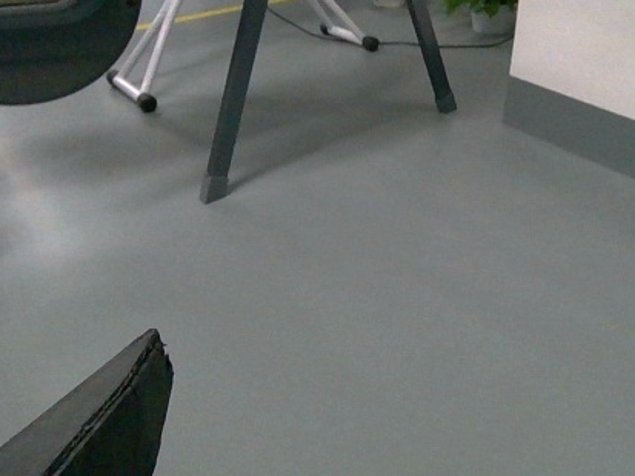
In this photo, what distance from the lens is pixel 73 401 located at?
3.19 inches

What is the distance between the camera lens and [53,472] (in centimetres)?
7.2

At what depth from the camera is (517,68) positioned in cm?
132.7

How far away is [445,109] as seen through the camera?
143.0 cm

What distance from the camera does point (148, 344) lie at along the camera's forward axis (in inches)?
3.67

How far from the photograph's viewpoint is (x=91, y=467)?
79mm

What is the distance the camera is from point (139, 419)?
0.296ft

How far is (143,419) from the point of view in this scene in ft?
0.300
